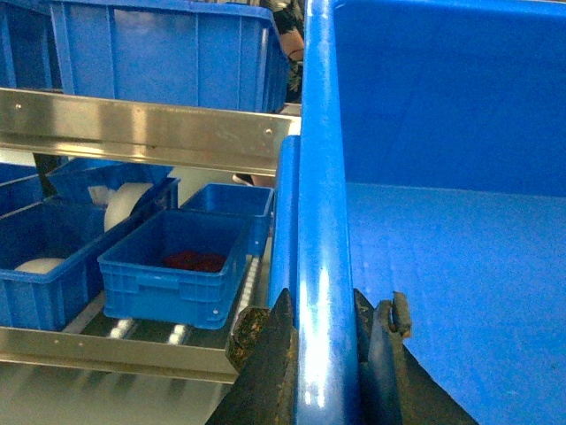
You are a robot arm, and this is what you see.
Tell me if the large blue crate at (169,53) is beyond 1m from the camera. Answer yes or no.

No.

How far does the surface at (504,315) sit from the large blue crate at (169,53)? [metres]

0.565m.

Estimate how far from the lens the surface at (462,121) is. [metres]

0.267m.

The surface at (22,338) closer than the surface at (504,315)? Answer yes or no.

No.

Depth estimate for the surface at (549,223), please. [metres]

0.308m.

Can you tell if the surface at (376,341) is more than 0.04m away from the camera? Answer yes or no.

Yes.

is the camera less than 1m away from the surface at (171,102)
Answer yes or no.

Yes.

What's the z-distance of the surface at (489,254) from the camera? [metres]

0.292m.

